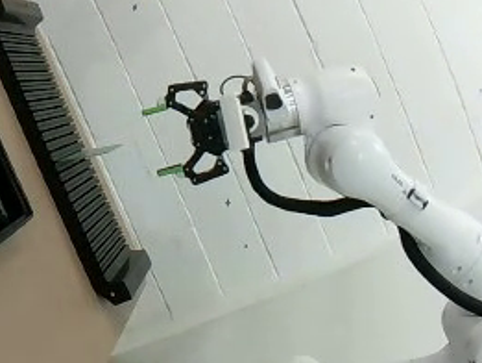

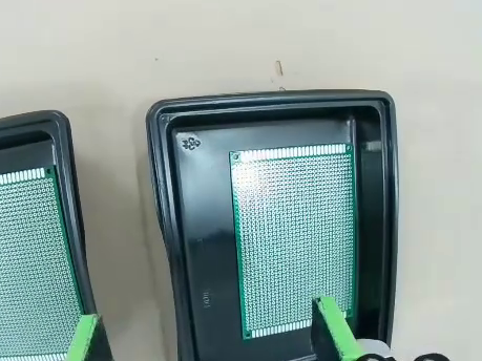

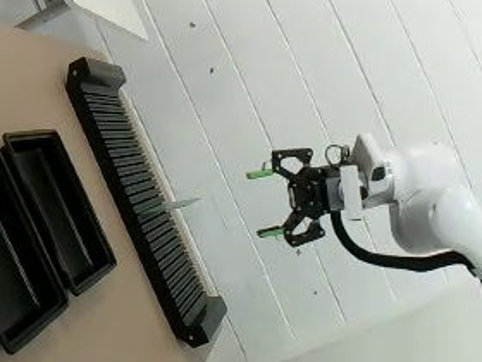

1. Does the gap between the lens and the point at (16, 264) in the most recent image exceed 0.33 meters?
yes
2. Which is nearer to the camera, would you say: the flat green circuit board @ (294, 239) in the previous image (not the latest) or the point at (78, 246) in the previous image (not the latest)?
the point at (78, 246) in the previous image (not the latest)
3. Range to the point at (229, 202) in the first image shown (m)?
2.15 meters
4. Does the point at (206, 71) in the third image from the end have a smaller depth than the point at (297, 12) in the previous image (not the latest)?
no
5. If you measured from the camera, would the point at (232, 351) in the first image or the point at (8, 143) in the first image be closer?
the point at (8, 143) in the first image
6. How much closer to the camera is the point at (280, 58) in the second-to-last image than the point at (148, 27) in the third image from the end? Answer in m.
1.84 meters
